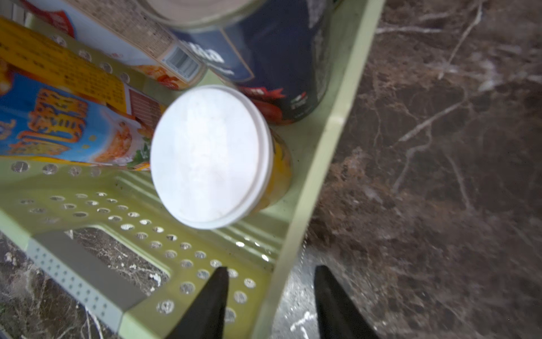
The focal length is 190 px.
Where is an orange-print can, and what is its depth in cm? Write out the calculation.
Location: (221, 160)
Edge pixels: (184, 93), (245, 216)
Size in pixels = √((245 - 184)² + (216 - 93)²) = 137 px
Real size ≈ 6.4 cm
Distance from the camera = focal length · real size / size in pixels = 190 · 6.4 / 137 = 8.9 cm
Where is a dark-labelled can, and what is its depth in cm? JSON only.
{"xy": [260, 41], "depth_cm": 7.0}
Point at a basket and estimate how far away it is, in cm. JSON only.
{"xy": [57, 198], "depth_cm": 15.0}
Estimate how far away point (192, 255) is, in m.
0.145
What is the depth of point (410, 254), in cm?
13.1
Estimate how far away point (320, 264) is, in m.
0.146
